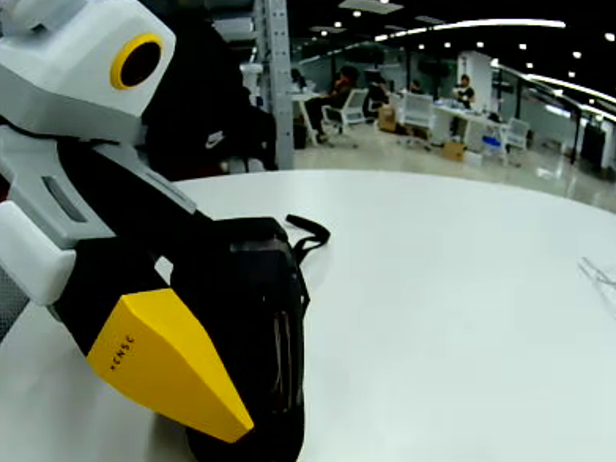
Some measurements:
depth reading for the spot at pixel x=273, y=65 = 34.6 in
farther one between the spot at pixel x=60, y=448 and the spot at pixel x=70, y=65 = The spot at pixel x=60, y=448
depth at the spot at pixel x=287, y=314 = 4.4 in
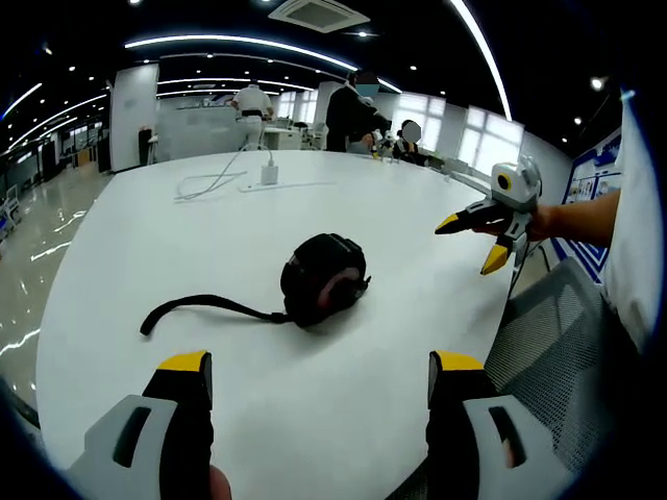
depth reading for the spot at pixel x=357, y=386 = 6.7 in
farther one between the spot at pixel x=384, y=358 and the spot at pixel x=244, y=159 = The spot at pixel x=244, y=159
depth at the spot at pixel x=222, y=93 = 172.2 in
